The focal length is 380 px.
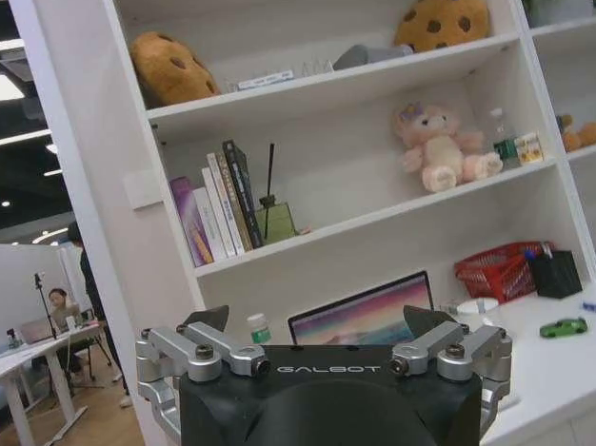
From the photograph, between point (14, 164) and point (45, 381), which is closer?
point (45, 381)

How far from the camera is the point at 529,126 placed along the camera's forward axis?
1024 millimetres

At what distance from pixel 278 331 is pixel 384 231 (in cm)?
42.5

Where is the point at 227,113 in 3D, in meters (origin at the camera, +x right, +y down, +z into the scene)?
(-0.167, -0.258, 0.882)

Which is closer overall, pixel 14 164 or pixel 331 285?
pixel 331 285

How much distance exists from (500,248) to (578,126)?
1.798 ft

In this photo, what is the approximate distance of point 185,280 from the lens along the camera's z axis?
1.00m

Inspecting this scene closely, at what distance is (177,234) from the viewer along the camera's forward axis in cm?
77.1

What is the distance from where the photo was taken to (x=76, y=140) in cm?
96.8

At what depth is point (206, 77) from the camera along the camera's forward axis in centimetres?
86.2

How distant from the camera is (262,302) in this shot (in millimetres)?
1037

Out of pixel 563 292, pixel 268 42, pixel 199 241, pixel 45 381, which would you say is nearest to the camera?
pixel 199 241

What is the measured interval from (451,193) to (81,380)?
5.10 metres

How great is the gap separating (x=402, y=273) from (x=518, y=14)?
76.1cm

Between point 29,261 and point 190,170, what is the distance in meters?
4.16

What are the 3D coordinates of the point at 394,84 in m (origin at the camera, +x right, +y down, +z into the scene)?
(0.268, -0.386, 1.040)

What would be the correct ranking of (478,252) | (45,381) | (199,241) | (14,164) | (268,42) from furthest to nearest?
1. (14,164)
2. (45,381)
3. (478,252)
4. (268,42)
5. (199,241)

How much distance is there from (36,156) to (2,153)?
0.37 m

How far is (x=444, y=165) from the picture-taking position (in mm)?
954

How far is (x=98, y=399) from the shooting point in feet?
12.12

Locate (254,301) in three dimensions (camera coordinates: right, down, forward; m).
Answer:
(-0.120, 0.218, 1.032)

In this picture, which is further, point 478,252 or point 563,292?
point 478,252

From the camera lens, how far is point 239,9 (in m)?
1.06
